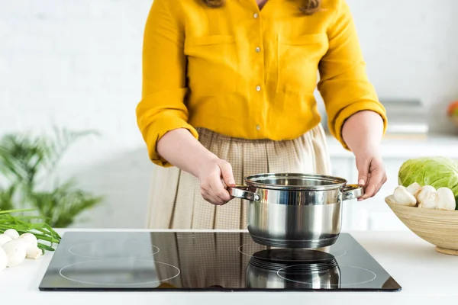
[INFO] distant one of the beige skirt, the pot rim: the beige skirt
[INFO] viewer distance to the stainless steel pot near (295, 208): 1.72m
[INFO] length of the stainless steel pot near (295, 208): 0.24m
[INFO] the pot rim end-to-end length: 0.20m
